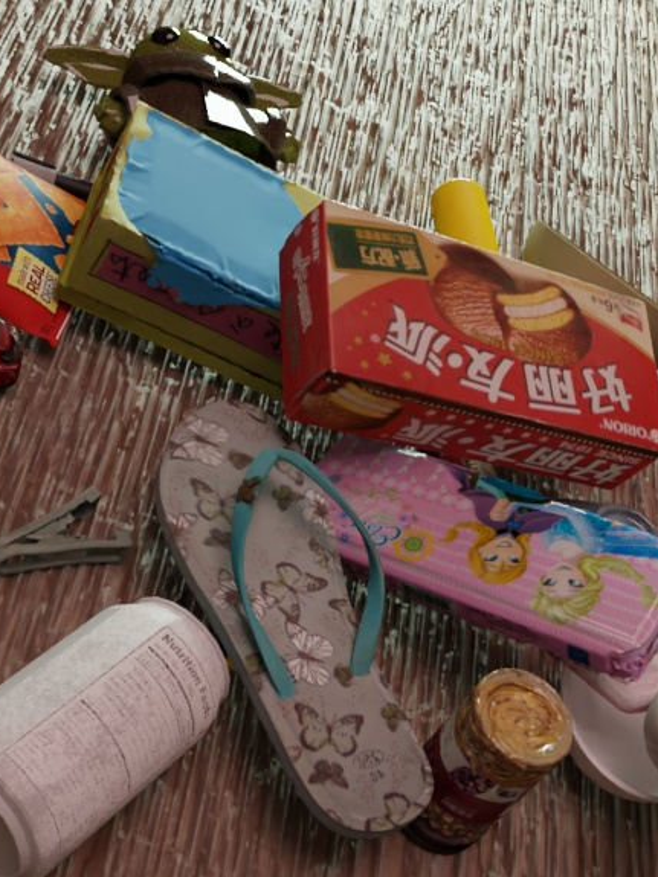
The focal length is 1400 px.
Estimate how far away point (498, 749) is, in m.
0.69
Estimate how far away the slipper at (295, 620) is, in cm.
71.6
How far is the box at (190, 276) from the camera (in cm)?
86.6
